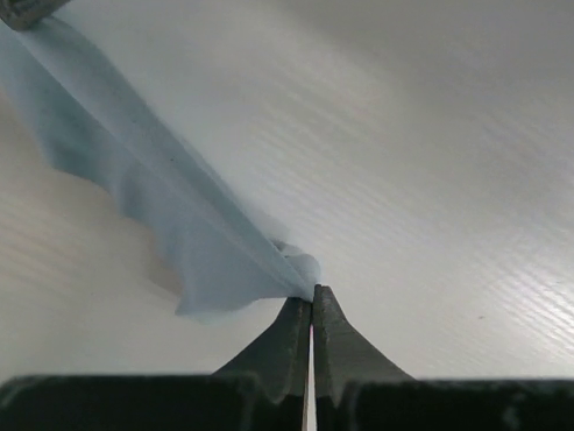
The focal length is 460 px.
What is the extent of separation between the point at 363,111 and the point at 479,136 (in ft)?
0.146

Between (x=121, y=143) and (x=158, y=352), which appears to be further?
(x=158, y=352)

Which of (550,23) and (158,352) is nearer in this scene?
(550,23)

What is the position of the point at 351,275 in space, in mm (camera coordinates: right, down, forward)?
(26, 24, 180)

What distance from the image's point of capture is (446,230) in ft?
0.575

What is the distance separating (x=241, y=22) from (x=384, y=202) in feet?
0.259

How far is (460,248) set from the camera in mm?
178

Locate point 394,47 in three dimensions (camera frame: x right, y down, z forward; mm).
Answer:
(36, -56, 153)

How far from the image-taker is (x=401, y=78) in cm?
15.6

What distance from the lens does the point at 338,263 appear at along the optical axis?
7.00 inches

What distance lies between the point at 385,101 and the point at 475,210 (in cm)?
5.6

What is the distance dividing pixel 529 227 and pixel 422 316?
0.056 meters

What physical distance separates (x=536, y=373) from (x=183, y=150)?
18.4 cm

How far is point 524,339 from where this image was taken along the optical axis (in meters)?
0.194

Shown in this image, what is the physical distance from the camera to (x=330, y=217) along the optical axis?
0.561 ft

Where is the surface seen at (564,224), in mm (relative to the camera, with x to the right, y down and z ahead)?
(113, 3, 177)

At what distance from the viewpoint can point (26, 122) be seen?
15.3 centimetres

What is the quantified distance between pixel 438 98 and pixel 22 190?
148 millimetres

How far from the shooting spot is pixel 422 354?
194 mm

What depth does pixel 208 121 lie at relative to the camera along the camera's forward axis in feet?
0.520

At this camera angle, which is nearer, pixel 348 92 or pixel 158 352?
pixel 348 92
